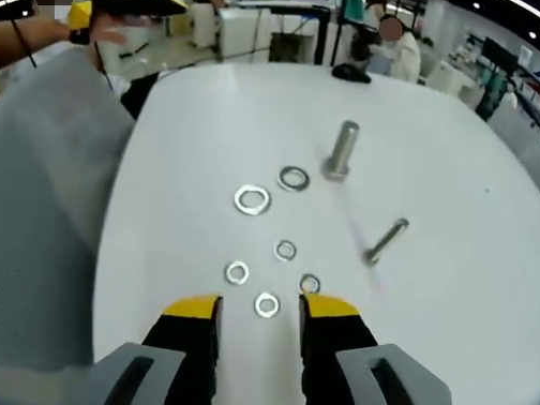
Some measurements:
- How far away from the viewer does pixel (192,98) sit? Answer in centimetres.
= 34.1
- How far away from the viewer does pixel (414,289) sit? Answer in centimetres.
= 16.6
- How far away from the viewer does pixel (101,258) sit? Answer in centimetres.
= 15.6
